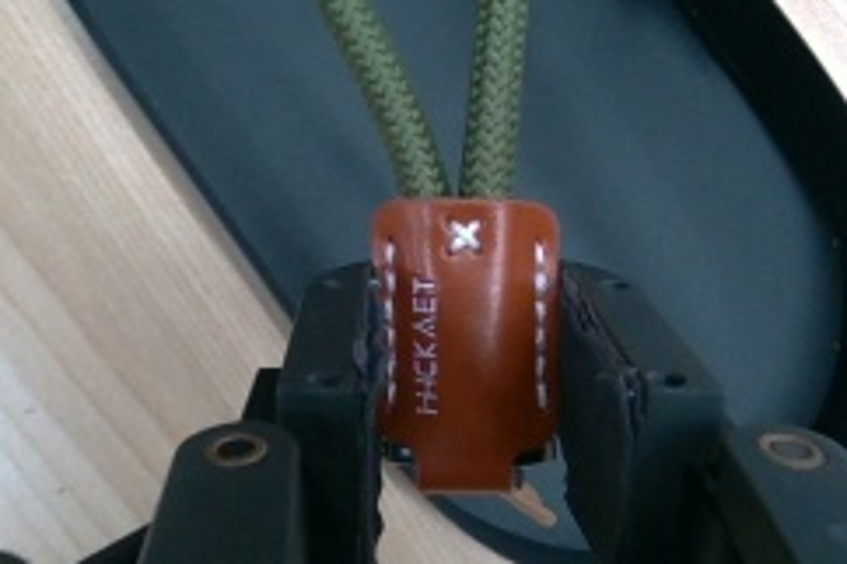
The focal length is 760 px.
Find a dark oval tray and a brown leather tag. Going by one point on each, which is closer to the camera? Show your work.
Dark oval tray: at (705, 169), depth ≈ 22.9 cm
Brown leather tag: at (467, 257), depth ≈ 8.2 cm
Compare the depths: 8.2 < 22.9
Closer to the camera: brown leather tag
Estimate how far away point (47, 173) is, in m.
0.218
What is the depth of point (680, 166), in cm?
22.8
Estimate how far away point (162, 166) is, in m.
0.221
